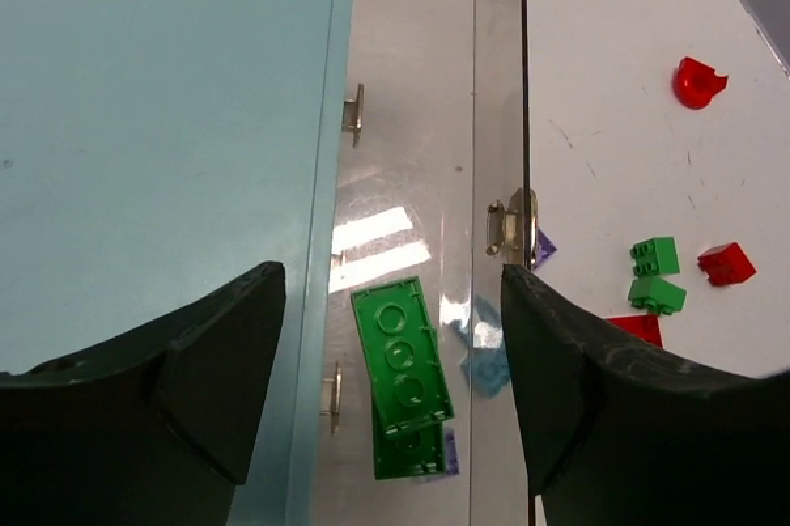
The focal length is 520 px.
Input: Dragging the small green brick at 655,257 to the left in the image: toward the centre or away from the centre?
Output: toward the centre
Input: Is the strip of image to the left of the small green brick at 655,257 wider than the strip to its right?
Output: yes
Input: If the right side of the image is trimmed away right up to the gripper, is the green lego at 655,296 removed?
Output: yes
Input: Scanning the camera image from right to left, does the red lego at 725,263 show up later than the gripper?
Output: no
